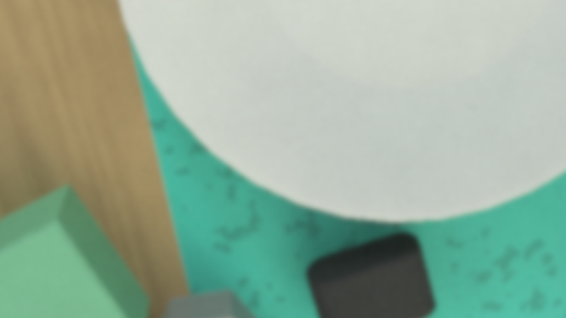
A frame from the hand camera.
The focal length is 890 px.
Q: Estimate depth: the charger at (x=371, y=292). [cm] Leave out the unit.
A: 33.3
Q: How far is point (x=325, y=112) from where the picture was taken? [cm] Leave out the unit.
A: 31.8
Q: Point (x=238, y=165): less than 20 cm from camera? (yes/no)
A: No
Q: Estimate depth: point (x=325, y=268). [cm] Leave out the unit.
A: 33.9
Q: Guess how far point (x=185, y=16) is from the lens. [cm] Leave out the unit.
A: 29.5
